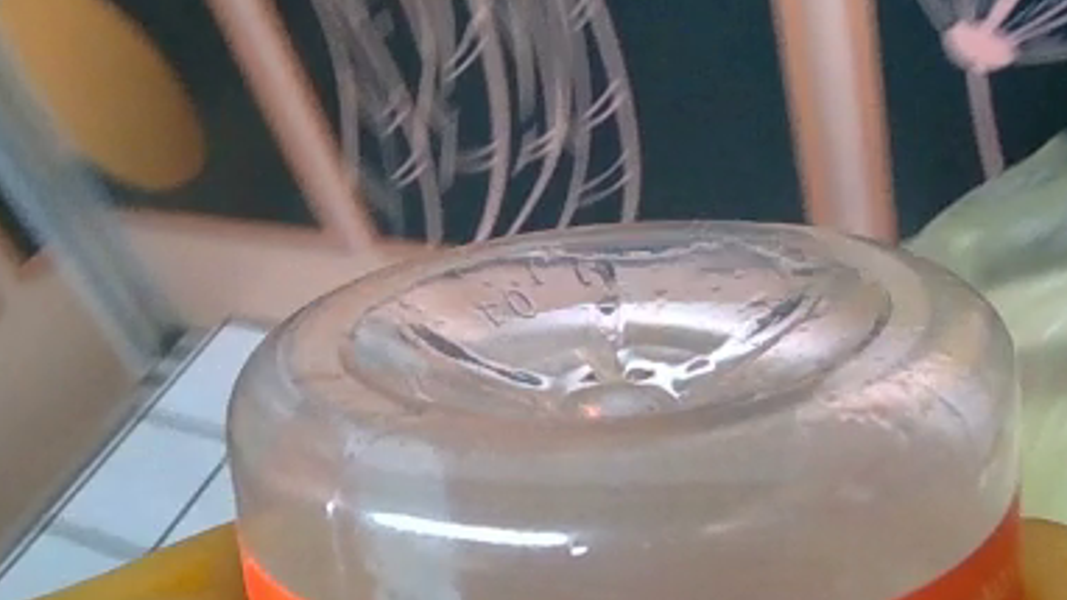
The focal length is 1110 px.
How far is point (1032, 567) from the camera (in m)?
0.080
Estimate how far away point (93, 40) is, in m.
0.725
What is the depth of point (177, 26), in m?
0.683
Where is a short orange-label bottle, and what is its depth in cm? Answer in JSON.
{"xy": [632, 523], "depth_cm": 6.5}
